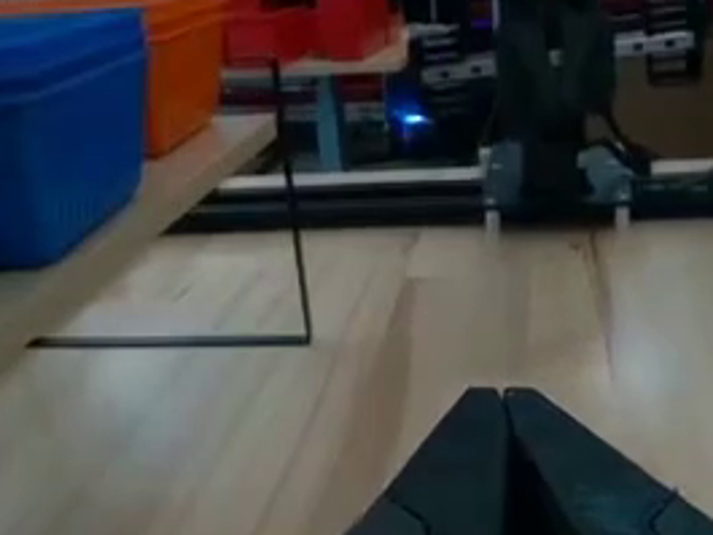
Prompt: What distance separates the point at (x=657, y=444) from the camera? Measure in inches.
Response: 15.9

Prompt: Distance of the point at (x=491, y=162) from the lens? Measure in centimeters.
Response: 76.0

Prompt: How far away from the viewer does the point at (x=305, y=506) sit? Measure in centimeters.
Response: 38.6

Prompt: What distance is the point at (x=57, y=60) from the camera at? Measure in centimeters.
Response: 29.2

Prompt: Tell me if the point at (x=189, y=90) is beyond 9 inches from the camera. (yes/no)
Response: Yes

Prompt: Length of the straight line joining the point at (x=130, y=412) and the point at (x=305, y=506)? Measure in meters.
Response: 0.141

